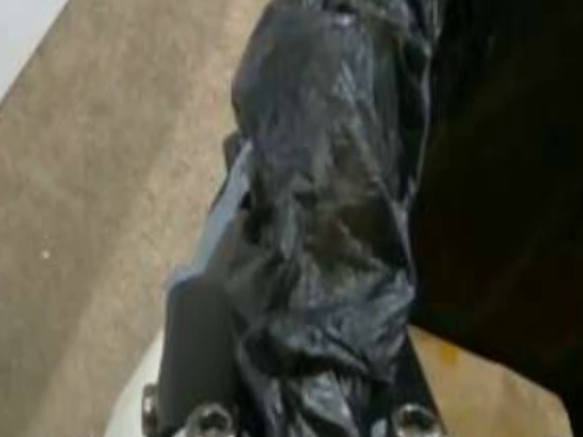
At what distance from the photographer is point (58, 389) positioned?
20.13 inches

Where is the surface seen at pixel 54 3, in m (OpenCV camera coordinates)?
(-0.226, -0.154, 0.633)

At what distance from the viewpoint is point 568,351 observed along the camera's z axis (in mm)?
256

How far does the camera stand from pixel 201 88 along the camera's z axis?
0.697 meters

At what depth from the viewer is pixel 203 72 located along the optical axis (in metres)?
0.707

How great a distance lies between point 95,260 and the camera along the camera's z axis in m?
0.567

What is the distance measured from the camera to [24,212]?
55.5 cm

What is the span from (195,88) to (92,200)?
0.157 meters

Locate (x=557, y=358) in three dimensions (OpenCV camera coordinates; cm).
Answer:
(9.7, 3.9, 26.1)

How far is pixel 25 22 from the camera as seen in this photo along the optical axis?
1.904ft

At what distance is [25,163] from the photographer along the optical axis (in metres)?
0.574

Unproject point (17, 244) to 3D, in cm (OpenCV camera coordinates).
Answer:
(-22.8, 1.6, 54.2)

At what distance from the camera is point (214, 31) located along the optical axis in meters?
0.736
